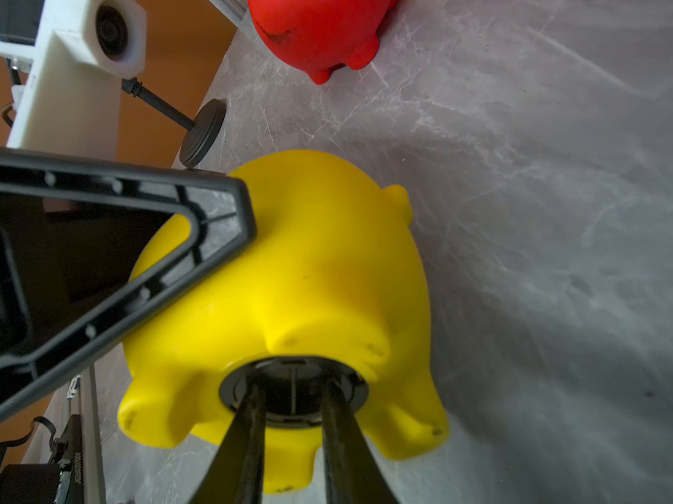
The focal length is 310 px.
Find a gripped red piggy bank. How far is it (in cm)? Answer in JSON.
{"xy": [320, 0], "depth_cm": 19.6}
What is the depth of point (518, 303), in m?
0.111
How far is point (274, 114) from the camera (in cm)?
33.6
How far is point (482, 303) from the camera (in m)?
0.119
